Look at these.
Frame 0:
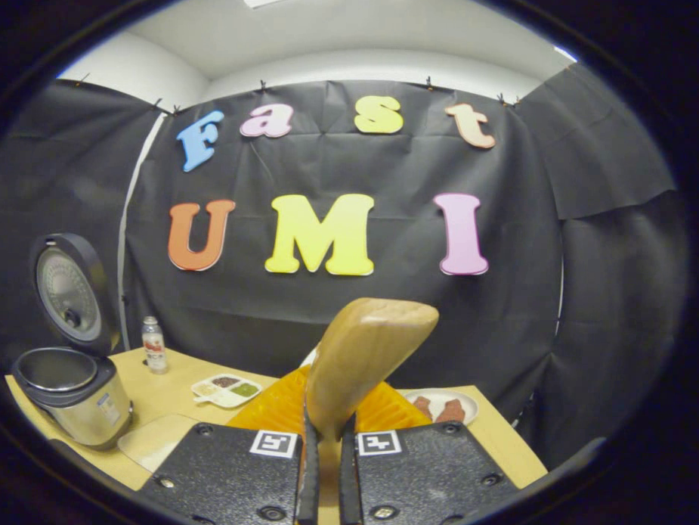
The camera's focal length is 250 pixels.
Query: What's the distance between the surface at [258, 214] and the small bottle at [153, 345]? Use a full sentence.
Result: Between the surface at [258, 214] and the small bottle at [153, 345], the distance is 600 millimetres.
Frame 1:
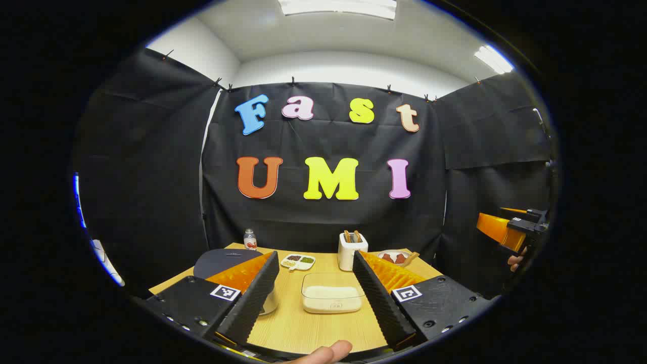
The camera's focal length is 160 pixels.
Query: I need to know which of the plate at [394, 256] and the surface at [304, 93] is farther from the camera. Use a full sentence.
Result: Depth comparison of the plate at [394, 256] and the surface at [304, 93]: the farther is the surface at [304, 93].
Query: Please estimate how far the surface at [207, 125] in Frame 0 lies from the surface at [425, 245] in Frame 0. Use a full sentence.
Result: distance from the surface at [207, 125] in Frame 0 to the surface at [425, 245] in Frame 0 is roughly 1144 millimetres
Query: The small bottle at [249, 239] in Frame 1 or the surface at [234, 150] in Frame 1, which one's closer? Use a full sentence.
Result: Checking the surface at [234, 150] in Frame 1 against the small bottle at [249, 239] in Frame 1, the one with less depth is the small bottle at [249, 239] in Frame 1.
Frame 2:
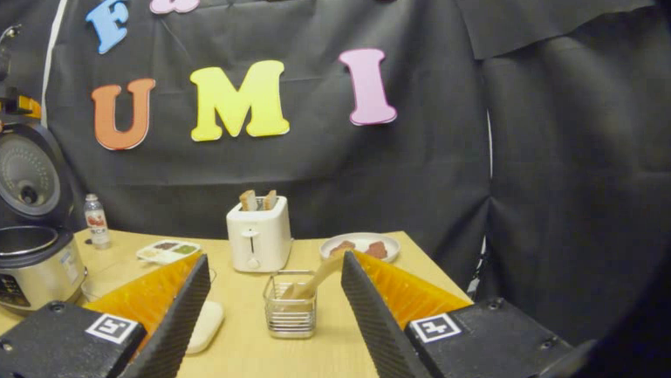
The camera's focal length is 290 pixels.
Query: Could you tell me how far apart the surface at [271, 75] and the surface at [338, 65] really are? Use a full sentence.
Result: The surface at [271, 75] and the surface at [338, 65] are 241 millimetres apart.
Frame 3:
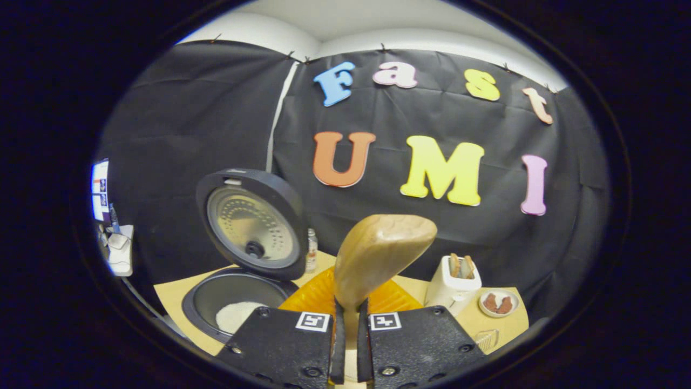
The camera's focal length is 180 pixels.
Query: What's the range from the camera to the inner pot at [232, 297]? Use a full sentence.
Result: The z-distance from the camera to the inner pot at [232, 297] is 271 millimetres.
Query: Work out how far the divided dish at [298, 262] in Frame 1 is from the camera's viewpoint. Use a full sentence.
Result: The camera sees the divided dish at [298, 262] in Frame 1 at a depth of 702 millimetres.
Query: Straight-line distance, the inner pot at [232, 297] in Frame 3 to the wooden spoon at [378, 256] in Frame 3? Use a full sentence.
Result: The estimated distance from the wooden spoon at [378, 256] in Frame 3 to the inner pot at [232, 297] in Frame 3 is 423 millimetres.
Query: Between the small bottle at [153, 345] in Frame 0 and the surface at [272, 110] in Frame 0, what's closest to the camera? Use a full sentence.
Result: The small bottle at [153, 345] in Frame 0 and the surface at [272, 110] in Frame 0 differ in depth, and the closer of them is the small bottle at [153, 345] in Frame 0.
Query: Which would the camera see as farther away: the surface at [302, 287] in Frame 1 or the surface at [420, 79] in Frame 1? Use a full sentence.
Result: Between the surface at [302, 287] in Frame 1 and the surface at [420, 79] in Frame 1, the object deeper in the scene is the surface at [420, 79] in Frame 1.
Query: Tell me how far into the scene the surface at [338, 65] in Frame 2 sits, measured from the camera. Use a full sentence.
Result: Seen from the camera, the surface at [338, 65] in Frame 2 lies at a depth of 888 millimetres.
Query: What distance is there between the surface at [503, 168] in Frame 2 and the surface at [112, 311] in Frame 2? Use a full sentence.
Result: The Euclidean distance from the surface at [503, 168] in Frame 2 to the surface at [112, 311] in Frame 2 measures 1090 millimetres.
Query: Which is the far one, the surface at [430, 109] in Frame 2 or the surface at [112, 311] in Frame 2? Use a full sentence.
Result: From the camera's viewpoint, the farther of the surface at [430, 109] in Frame 2 and the surface at [112, 311] in Frame 2 is the surface at [430, 109] in Frame 2.
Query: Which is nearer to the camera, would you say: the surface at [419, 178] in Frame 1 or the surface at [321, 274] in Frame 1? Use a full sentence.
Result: Looking at the surface at [419, 178] in Frame 1 and the surface at [321, 274] in Frame 1, what sits nearer the lens is the surface at [321, 274] in Frame 1.
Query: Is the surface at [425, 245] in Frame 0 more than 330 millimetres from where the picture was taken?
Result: Yes.
